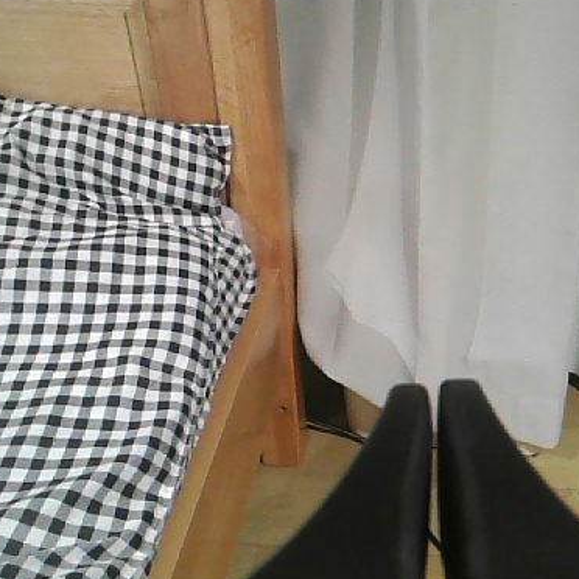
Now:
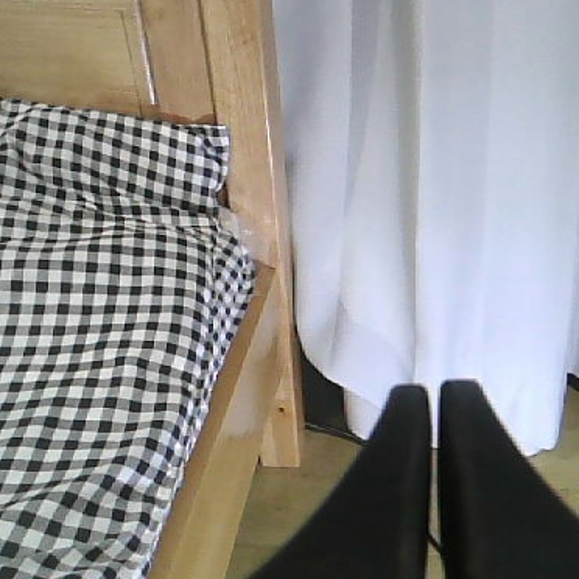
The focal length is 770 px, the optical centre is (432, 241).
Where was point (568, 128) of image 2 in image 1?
[570, 127]
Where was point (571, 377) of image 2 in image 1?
[573, 376]
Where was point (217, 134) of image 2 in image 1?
[219, 134]
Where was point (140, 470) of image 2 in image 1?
[143, 469]
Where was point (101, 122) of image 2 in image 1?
[104, 121]
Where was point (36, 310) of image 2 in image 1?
[39, 309]
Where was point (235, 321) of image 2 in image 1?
[238, 320]
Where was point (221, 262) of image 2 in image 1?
[224, 261]
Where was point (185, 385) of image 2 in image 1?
[188, 384]
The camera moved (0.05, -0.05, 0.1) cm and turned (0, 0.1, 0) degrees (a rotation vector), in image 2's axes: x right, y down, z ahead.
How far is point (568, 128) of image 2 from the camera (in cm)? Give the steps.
Same point in image 1: (570, 127)
Lens distortion: small
Corrected for the turn = (570, 127) rotated by (0, -0.1, 0) degrees = (569, 127)
Shift in x = 569 - 568 = 1 px, too small to triangulate
Depth: about 99.8 cm
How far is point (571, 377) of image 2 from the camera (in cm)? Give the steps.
Same point in image 1: (573, 376)
Lens distortion: small
Corrected for the turn = (573, 376) rotated by (0, -0.1, 0) degrees = (572, 376)
Shift in x = 572 - 571 = 1 px, too small to triangulate
Depth: about 146.9 cm
